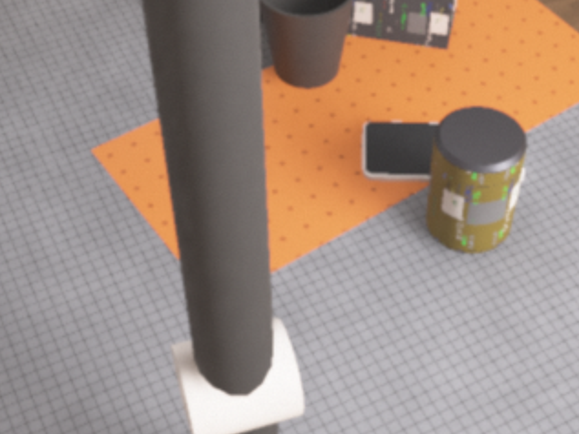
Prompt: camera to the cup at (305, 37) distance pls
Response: approximately 1029 millimeters

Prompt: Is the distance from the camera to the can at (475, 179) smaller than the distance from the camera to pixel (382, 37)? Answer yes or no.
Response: yes

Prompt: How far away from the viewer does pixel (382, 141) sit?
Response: approximately 1035 millimeters

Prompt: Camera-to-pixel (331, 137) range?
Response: approximately 1050 millimeters

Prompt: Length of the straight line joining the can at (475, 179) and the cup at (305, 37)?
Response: approximately 235 millimeters

